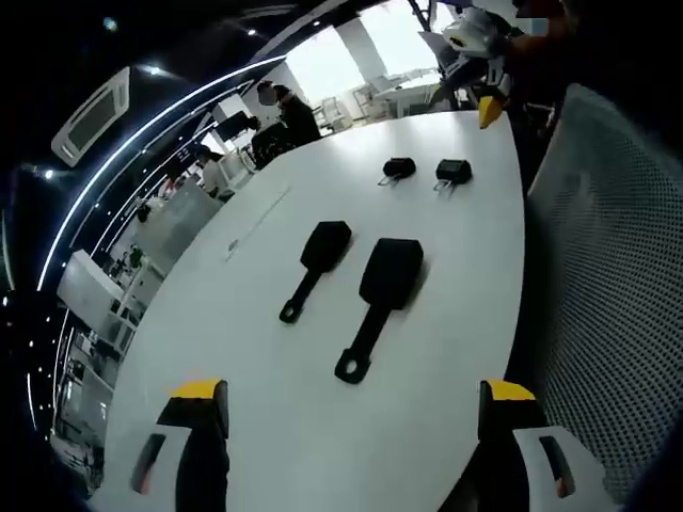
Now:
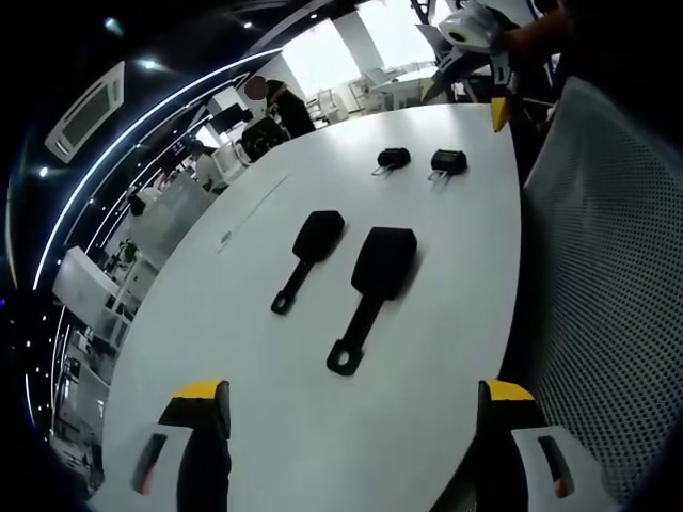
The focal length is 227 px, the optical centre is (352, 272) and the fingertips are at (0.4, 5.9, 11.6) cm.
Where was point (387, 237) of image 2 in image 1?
[394, 248]
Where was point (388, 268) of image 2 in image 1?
[395, 279]
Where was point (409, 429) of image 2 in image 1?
[414, 434]
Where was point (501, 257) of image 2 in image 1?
[505, 266]
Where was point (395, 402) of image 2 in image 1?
[401, 409]
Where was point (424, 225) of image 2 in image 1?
[431, 236]
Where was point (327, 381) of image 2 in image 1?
[333, 388]
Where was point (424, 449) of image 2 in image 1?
[429, 454]
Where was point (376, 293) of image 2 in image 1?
[383, 303]
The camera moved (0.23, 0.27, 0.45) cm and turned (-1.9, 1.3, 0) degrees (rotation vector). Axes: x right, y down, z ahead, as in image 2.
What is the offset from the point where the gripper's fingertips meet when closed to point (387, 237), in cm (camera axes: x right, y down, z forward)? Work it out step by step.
Match in image 1: (394, 248)
Lens distortion: small
Without the rotation = (394, 248) rotated by (1.9, -1.3, 0) degrees = (389, 240)
Parallax in y = 240 - 237 = 3 px, too small to triangulate
Estimated depth ≈ 21.7 cm
Right of the camera ≈ 3.5 cm
Down from the camera ≈ -3.4 cm
From the fingertips = (right, down, depth) - fingertips = (3.5, -3.4, 21.7) - (0.4, 5.9, 11.6) = (3.1, -9.3, 10.1) cm
Between the fingers? no
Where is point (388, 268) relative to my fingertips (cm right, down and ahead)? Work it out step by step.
Match in image 1: (395, 279)
Lens distortion: small
Without the rotation = (395, 279) rotated by (1.9, -1.3, 0) degrees = (390, 271)
Parallax in y = 271 - 268 = 3 px, too small to triangulate
Estimated depth ≈ 20.8 cm
Right of the camera = (x - centre x) × depth / focal length = (388 - 352) × 20.8 / 227 = 3.3 cm
Down from the camera = (y - centre y) × depth / focal length = (268 - 272) × 20.8 / 227 = -0.4 cm
From the fingertips = (right, down, depth) - fingertips = (3.3, -0.4, 20.8) - (0.4, 5.9, 11.6) = (2.9, -6.3, 9.2) cm
Between the fingers? no
